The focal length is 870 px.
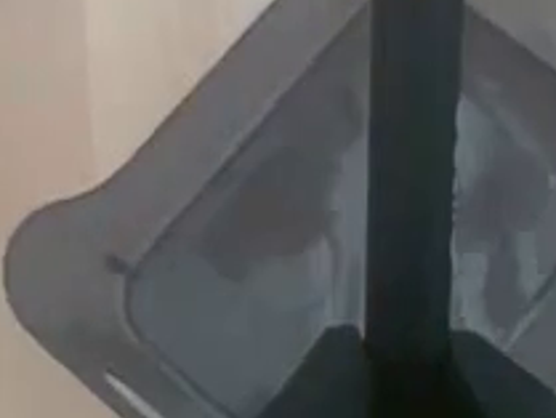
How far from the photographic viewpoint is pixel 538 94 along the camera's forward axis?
321 millimetres

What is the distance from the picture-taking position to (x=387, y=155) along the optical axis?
9.5 cm

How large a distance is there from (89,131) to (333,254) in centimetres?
10.4

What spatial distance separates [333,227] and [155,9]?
111 mm

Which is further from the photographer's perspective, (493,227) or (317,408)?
(493,227)

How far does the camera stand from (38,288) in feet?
0.774

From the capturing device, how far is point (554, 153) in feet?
1.035

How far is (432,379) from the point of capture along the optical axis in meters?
0.097

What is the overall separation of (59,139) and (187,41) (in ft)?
0.201

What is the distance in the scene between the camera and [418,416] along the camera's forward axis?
3.82 inches

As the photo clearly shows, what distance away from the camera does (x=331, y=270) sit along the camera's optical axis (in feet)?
1.022

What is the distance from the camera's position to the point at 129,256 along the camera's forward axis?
0.312m

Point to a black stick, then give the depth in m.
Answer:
(418, 83), 0.093 m

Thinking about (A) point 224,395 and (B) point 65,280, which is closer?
(B) point 65,280

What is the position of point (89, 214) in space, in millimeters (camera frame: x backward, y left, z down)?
(-259, 56, 2)

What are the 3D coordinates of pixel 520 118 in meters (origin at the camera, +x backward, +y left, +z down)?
(-0.319, -0.091, -0.034)

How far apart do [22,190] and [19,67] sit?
0.160 feet

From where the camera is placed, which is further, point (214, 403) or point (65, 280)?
point (214, 403)
